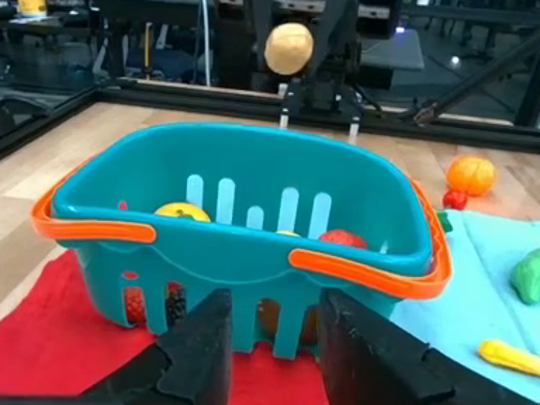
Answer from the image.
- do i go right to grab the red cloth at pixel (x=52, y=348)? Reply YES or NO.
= NO.
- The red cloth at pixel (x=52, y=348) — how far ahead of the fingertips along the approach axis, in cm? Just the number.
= 14.4
